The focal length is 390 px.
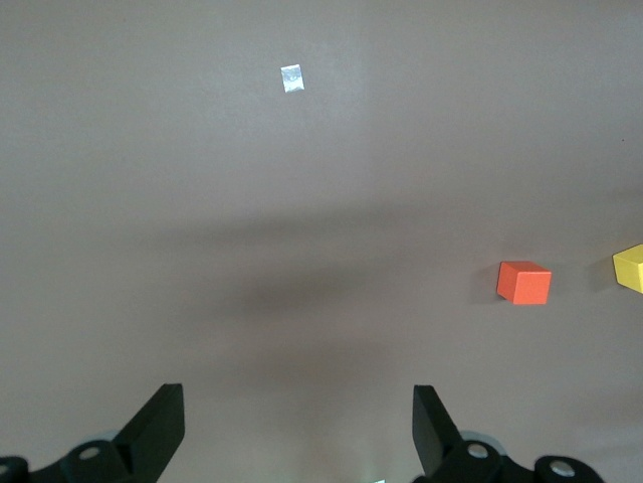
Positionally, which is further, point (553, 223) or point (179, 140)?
point (553, 223)

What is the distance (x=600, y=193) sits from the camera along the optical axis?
56.4 centimetres

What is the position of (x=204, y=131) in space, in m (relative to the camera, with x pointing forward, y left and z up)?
(0.491, 0.152, 0.144)

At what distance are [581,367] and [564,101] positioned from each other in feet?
1.402

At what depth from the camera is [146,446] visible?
0.118 m

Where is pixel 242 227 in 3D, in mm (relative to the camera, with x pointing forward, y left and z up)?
(527, 111, 24)

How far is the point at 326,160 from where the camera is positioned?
20.26 inches

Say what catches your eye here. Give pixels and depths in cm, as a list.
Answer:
- orange cube (522, 283): 53.9 cm

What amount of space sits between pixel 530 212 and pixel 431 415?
20.43 inches

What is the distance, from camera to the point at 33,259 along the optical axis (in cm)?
51.2

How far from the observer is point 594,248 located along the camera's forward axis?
585 mm

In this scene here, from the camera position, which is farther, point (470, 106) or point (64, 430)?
point (64, 430)

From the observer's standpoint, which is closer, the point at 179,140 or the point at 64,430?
the point at 179,140

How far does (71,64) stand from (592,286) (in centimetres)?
78.3

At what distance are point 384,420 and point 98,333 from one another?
453 millimetres

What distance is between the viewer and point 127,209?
19.95 inches

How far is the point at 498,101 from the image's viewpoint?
51.5cm

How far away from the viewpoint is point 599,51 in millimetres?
511
